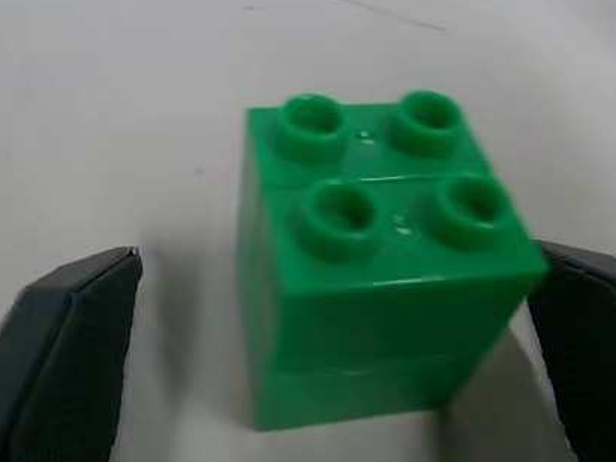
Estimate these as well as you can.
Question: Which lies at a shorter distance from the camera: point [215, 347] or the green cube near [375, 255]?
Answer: The green cube near [375, 255]

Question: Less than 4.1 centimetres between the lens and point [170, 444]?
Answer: No

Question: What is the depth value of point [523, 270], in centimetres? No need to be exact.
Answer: 7 centimetres

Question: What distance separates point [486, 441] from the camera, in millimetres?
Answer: 96 millimetres

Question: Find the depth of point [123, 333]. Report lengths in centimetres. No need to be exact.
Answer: 9 centimetres

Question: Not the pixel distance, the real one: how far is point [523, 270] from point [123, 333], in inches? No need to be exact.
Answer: 2 inches

